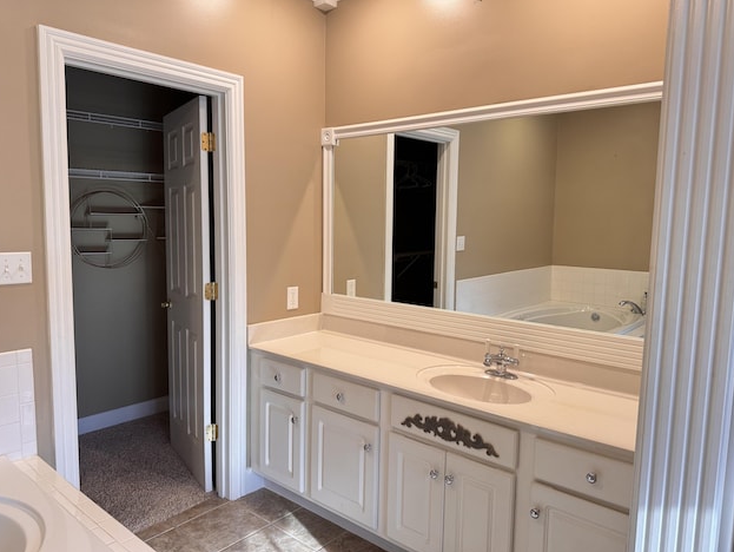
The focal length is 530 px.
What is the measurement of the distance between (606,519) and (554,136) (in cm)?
141

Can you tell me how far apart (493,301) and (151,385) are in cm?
270

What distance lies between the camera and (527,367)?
224cm

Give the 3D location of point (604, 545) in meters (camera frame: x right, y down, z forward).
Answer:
(0.72, 0.81, 1.61)

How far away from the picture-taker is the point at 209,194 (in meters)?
2.67

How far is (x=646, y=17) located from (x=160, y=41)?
1.89 meters

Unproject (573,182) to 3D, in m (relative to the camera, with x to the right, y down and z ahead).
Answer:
(0.83, -0.38, 2.15)

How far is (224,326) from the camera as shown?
267cm

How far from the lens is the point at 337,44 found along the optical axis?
2.87m

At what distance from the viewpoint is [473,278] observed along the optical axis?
2456 millimetres

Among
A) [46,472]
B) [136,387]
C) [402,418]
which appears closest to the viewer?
[46,472]

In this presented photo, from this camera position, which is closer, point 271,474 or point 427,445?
point 427,445

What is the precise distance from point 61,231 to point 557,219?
1.93 m

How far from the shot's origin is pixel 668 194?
905 millimetres

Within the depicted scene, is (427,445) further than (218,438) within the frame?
No

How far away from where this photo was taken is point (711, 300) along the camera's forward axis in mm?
862

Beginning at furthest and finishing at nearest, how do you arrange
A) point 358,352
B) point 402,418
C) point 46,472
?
1. point 358,352
2. point 402,418
3. point 46,472

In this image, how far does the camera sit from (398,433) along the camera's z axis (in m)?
2.13

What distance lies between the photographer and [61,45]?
193 cm

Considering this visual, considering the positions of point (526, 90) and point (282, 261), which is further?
point (282, 261)

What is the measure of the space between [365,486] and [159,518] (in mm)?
1081

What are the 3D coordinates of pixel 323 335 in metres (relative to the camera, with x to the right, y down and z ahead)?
(-0.24, 0.33, 2.97)

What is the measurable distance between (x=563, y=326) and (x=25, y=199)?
2084 millimetres
